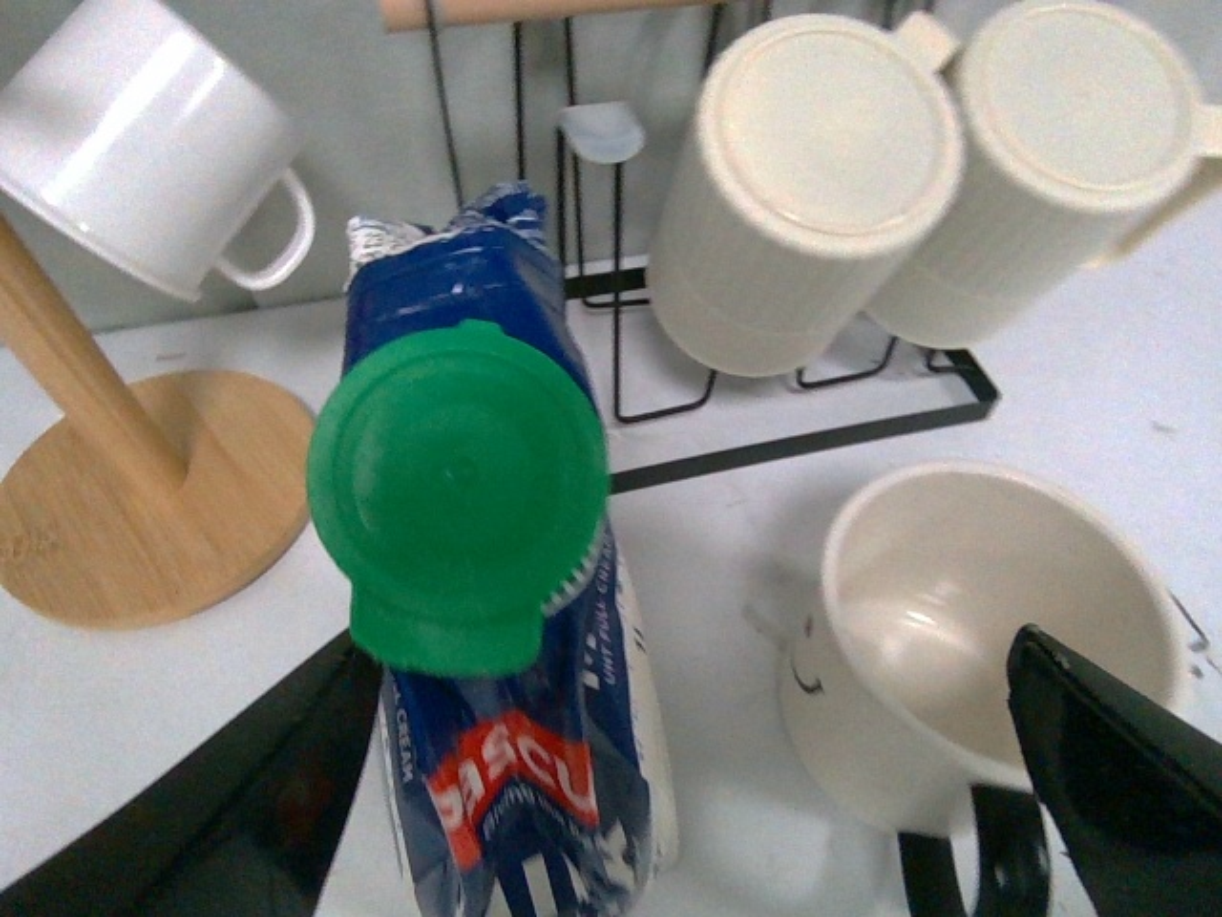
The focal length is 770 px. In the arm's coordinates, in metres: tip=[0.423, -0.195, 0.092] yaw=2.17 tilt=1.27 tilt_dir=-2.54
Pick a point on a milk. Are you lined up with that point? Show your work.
Milk: pixel (520, 736)
Going straight down, the gripper lands: below the image
Error right in the image ~ -0.019 m
Error up in the image ~ -0.016 m, after correcting for the viewing angle (in raw pixels, the point is above the landing spot)
Image right, in the arm's axes = (cos(yaw), sin(yaw)) = (cos(2.17), sin(2.17)) = (-0.564, 0.826)
Image up, in the arm's axes = (-sin(yaw), cos(yaw)) = (-0.826, -0.564)
Move = error right * image right + error up * image up = -0.019 * (-0.564, 0.826) + (-0.016) * (-0.826, -0.564) = (0.024, -0.007) m
New position = tip + move = (0.423, -0.195) + (0.024, -0.007) = (0.447, -0.202) m
Distance to move = sqrt(0.024**2 + (-0.007)**2) = 0.025 m
Lined up (within 0.02 m)? 0.025 >= 0.02, so no
